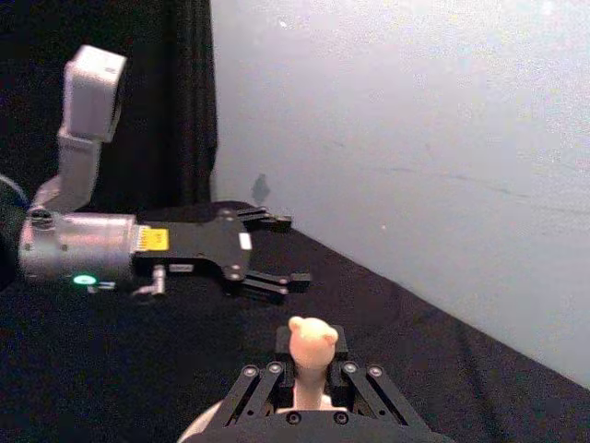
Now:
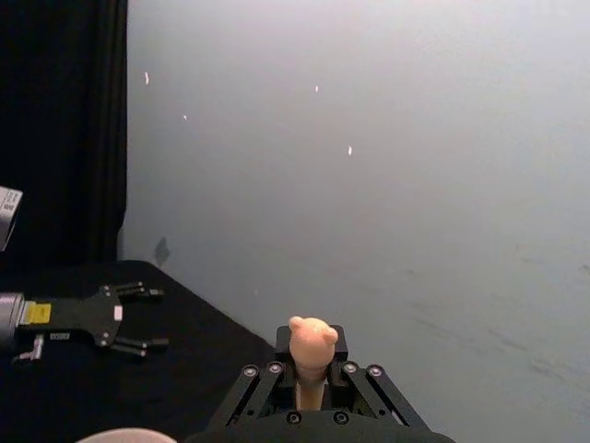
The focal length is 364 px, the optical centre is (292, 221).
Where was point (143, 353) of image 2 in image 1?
[283, 291]
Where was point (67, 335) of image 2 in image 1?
[189, 267]
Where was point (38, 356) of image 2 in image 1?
[161, 290]
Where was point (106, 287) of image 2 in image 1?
[226, 211]
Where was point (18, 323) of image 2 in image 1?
[134, 250]
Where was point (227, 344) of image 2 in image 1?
[354, 287]
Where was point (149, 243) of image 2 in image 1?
[245, 183]
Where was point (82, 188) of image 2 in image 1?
[172, 127]
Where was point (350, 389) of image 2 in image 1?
on the gripper
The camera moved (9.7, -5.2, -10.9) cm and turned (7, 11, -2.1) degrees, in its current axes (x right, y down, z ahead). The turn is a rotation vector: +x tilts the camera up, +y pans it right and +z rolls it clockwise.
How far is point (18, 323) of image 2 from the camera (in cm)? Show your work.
In image 1: (134, 250)
Lens distortion: small
Corrected for the turn = (134, 250) rotated by (-7, -11, 2.1) degrees = (36, 293)
Shift in y = 293 - 323 = -30 px
Pixels from centre = 293 - 221 = 72 px
Depth = (focal length · move down - pixels from centre · move ahead) / shift = (364 · (-5.2) - 72 · (-10.9)) / (-30) = (-1892.8 - (-784.8)) / (-30) = -1108 / (-30) = 36.9 cm
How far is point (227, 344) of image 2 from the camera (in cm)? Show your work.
In image 1: (354, 287)
Lens distortion: small
Corrected for the turn = (354, 287) rotated by (-7, -11, 2.1) degrees = (281, 334)
Shift in x = 281 - 227 = 54 px
Pixels from centre = 281 - 292 = -11 px
Depth = (focal length · move right - pixels from centre · move ahead) / shift = (364 · 9.7 - (-11) · (-10.9)) / 54 = (3530.8 - 119.9) / 54 = 3410.9 / 54 = 63.2 cm
